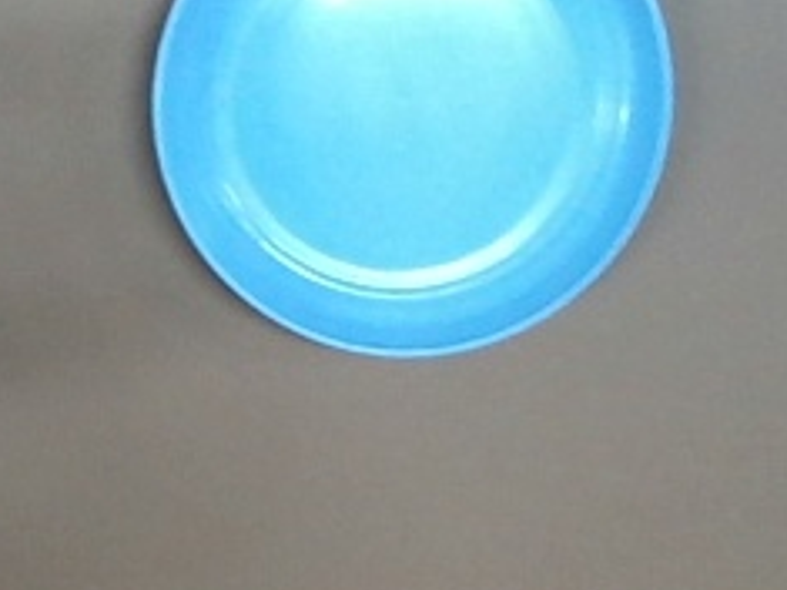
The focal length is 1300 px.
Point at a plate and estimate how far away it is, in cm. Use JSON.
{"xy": [413, 82], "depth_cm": 50.7}
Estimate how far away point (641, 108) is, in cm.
49.8
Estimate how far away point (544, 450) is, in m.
0.540
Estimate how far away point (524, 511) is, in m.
0.544
